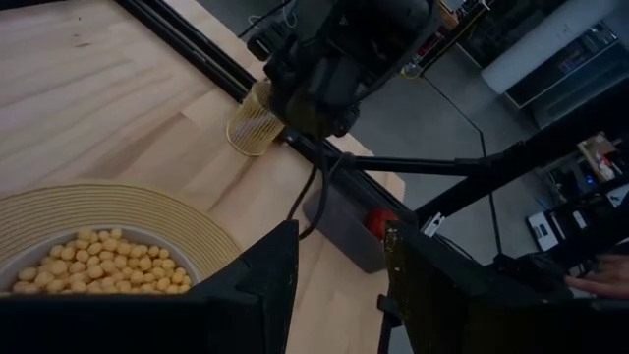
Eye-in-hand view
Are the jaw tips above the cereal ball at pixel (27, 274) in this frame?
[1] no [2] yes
2
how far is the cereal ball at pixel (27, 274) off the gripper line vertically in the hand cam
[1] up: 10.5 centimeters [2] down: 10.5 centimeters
2
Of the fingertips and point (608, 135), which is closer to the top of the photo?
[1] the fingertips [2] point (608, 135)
2
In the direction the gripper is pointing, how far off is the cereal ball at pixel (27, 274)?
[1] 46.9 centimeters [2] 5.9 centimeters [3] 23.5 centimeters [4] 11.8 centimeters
4
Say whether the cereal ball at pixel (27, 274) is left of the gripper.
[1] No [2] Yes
2
